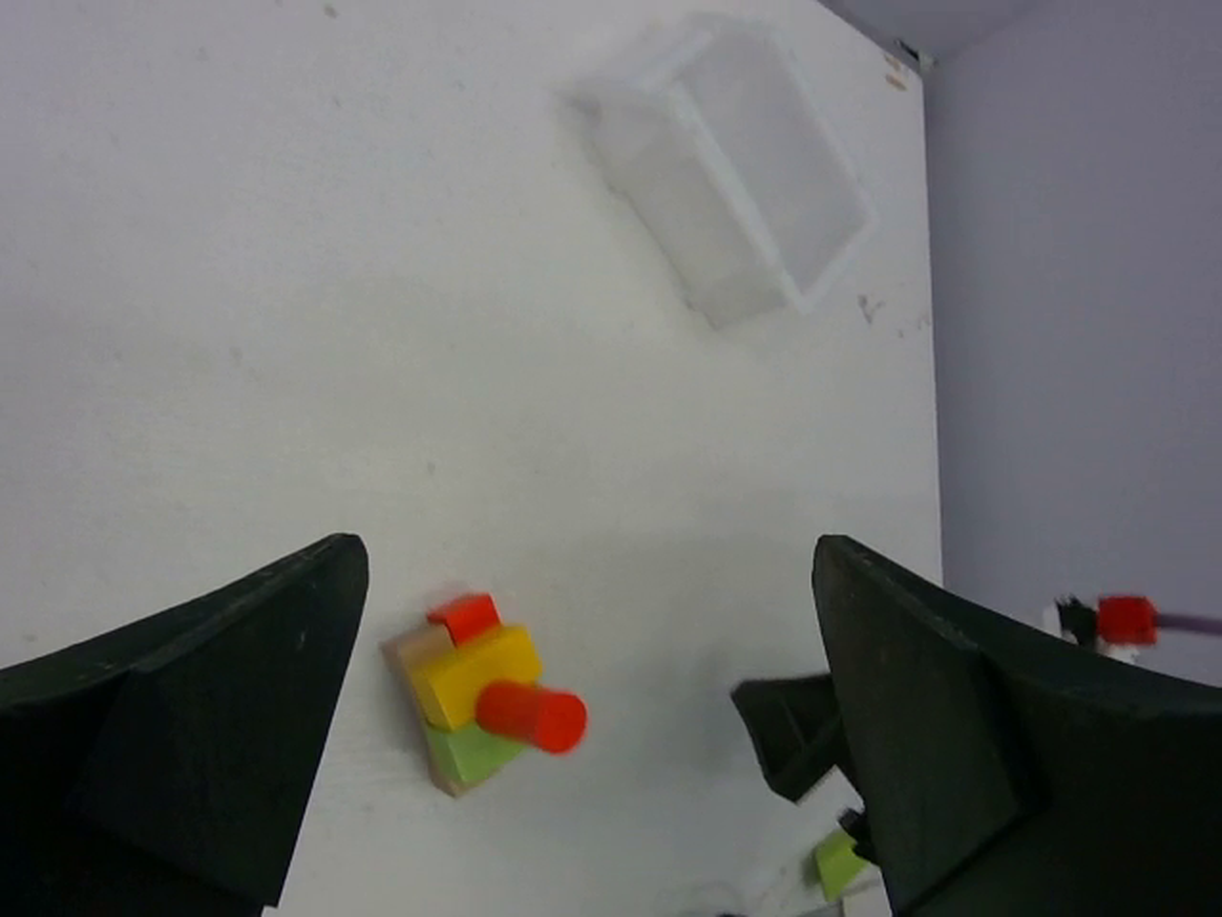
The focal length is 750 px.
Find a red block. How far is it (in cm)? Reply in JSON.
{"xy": [468, 616], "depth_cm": 35.0}
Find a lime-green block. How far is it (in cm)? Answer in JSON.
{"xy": [468, 753], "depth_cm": 32.1}
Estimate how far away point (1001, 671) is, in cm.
7.9
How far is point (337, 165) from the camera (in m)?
0.35
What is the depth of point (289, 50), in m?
0.35
